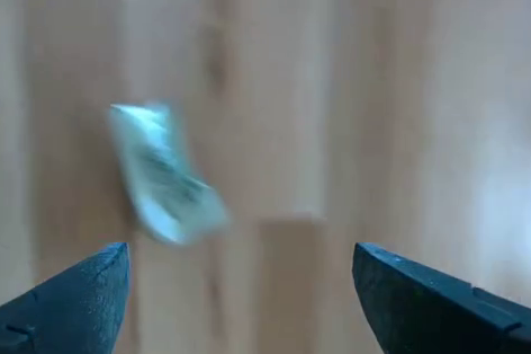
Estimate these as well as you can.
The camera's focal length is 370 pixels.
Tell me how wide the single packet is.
Roughly 1.2 inches.
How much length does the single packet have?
Roughly 2.6 inches.
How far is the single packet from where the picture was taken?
Roughly 6.2 inches.
